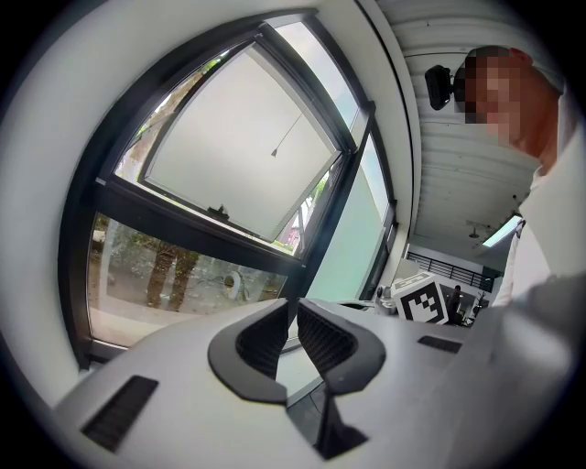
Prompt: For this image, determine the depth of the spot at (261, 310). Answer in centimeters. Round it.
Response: About 8 centimeters.

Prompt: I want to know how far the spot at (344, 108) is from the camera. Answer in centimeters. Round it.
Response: The depth is 83 centimeters.

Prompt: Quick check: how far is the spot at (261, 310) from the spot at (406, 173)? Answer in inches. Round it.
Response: About 86 inches, straight-line.

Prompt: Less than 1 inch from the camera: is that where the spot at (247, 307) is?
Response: No.

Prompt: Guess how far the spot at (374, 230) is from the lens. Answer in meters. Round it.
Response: Looks like 1.71 meters.

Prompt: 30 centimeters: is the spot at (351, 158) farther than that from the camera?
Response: Yes.

